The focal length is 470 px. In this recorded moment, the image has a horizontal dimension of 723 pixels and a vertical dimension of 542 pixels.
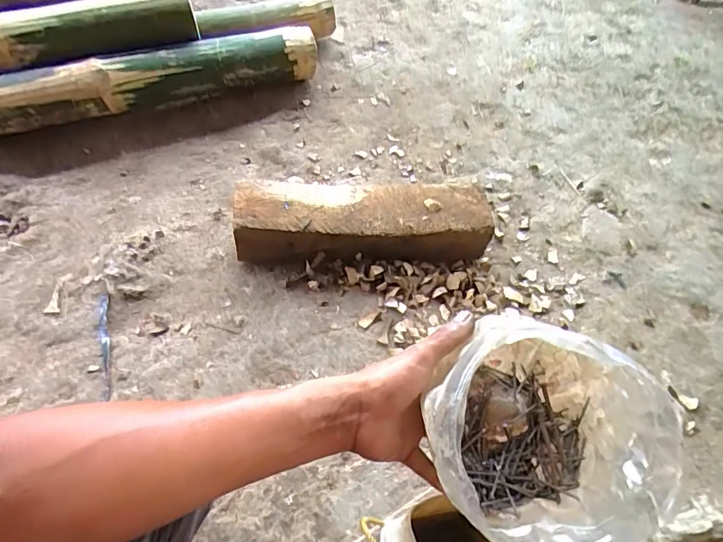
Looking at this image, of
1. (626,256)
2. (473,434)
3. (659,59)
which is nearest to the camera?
(473,434)

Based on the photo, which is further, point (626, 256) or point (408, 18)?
point (408, 18)

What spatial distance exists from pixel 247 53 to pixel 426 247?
61.7cm

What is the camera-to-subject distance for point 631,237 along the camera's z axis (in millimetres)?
959

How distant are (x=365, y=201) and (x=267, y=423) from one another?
1.752ft

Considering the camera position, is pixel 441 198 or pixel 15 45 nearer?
pixel 441 198

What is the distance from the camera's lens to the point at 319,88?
117.5 cm

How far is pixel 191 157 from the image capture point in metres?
0.99

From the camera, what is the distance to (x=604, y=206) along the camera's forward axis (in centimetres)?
100.1

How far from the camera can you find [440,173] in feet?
3.36

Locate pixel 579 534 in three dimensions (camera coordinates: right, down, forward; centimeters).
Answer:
(16.2, 19.6, 34.9)

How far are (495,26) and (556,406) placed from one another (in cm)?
140.6

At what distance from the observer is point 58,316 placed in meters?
0.76

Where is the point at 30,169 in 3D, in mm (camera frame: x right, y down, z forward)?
(-695, -214, 993)

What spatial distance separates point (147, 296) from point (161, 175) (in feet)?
1.01

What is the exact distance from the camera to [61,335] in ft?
2.44

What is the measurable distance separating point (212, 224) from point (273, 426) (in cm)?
62.1

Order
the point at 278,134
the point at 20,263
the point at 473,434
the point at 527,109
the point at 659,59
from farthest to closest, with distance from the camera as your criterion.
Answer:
the point at 659,59
the point at 527,109
the point at 278,134
the point at 20,263
the point at 473,434

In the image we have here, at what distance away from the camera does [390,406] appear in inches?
14.02

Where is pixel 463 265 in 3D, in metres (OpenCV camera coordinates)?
(0.190, -0.011, 0.878)

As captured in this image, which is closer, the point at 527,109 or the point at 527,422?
the point at 527,422

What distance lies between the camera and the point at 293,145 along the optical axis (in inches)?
40.60

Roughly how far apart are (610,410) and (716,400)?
533 mm
